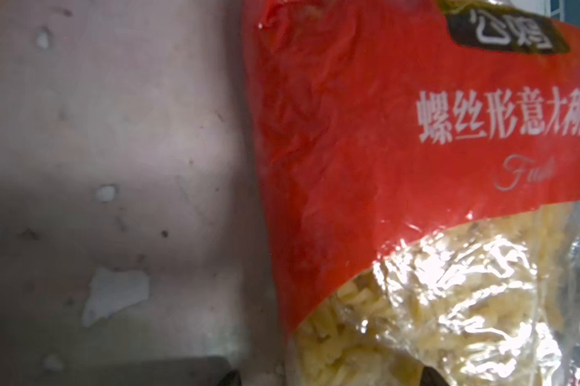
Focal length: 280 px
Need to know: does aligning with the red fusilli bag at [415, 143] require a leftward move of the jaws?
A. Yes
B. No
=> B. No
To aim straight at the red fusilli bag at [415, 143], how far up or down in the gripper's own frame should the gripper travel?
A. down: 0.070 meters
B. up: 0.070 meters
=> B. up: 0.070 meters
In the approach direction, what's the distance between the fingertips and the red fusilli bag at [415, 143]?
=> 0.019 meters.
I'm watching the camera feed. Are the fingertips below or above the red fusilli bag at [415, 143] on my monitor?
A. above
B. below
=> B. below
